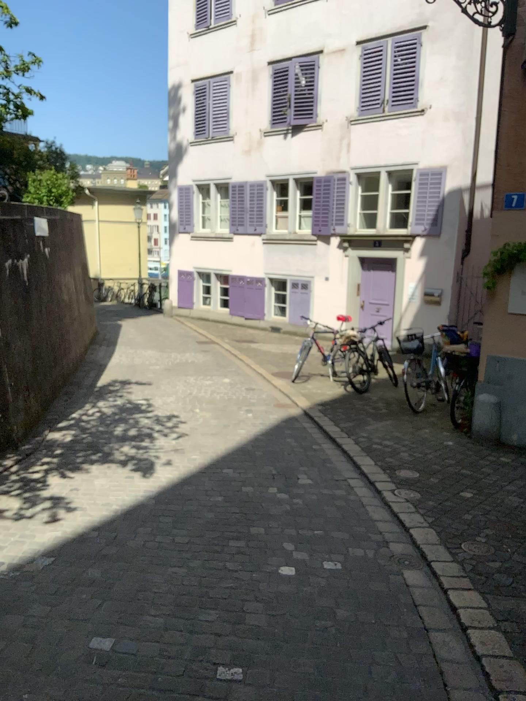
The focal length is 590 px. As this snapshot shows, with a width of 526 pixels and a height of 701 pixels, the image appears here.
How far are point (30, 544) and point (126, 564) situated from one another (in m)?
0.62

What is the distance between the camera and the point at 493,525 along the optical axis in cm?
390

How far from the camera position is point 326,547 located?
11.5ft

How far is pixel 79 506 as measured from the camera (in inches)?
156

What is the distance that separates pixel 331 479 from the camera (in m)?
4.82

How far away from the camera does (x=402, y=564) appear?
333cm

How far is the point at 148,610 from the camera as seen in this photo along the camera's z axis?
2.69 metres

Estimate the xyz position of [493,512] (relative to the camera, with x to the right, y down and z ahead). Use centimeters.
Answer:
(162, 116, 414)

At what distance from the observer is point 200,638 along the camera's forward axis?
2502 millimetres

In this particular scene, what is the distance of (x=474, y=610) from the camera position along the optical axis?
282 centimetres

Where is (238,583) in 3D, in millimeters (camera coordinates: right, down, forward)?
(-132, 1202, 3000)

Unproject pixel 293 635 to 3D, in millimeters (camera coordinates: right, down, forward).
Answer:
(127, 1259, 2572)

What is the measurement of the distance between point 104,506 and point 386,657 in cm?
222

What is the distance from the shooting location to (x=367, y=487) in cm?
464
